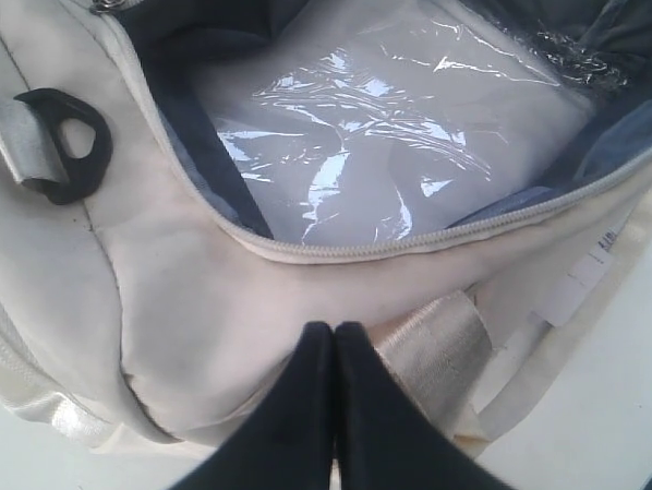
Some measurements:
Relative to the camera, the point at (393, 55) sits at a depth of 37.1 centimetres.
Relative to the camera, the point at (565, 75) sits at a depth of 36.0 centimetres.
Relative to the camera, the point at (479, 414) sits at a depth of 31.4 centimetres.
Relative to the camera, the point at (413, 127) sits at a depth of 34.8 centimetres.
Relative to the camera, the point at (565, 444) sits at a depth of 31.4 centimetres.
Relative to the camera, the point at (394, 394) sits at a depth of 8.7 centimetres.
